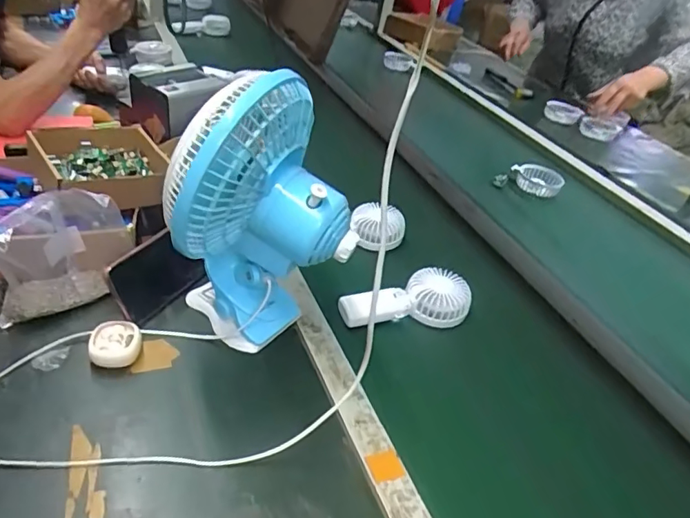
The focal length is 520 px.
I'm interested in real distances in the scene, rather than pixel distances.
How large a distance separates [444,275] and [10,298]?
54.3 cm

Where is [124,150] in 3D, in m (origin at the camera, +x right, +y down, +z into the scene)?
(-0.318, -0.155, 0.722)

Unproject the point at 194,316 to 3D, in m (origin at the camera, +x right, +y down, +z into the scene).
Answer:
(-0.192, 0.074, 0.647)

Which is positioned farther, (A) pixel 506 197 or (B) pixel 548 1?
(B) pixel 548 1

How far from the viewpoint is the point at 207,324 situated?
2.061ft

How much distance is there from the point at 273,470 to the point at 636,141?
1.299m

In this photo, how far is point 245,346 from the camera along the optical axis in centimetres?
60.5

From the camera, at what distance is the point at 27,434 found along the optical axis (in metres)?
0.472

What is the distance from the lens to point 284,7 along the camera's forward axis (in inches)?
64.19

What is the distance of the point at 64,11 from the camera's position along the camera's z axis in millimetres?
1282

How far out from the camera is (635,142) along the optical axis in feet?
4.556

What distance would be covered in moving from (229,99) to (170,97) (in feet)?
1.404

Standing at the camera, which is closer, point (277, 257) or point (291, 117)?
point (291, 117)

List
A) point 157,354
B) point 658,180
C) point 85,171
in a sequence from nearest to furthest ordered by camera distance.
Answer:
point 157,354
point 85,171
point 658,180

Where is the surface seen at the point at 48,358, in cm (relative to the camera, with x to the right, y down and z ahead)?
(-32.6, 11.0, 54.3)

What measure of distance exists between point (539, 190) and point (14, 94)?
970mm

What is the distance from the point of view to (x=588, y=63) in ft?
4.957

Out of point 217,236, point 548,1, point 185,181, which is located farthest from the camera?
point 548,1

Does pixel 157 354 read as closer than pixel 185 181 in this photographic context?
No

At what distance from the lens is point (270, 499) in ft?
1.568

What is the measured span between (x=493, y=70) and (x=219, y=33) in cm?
84.6

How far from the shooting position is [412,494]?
19.99 inches

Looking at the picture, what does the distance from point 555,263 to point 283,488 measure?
2.451 ft
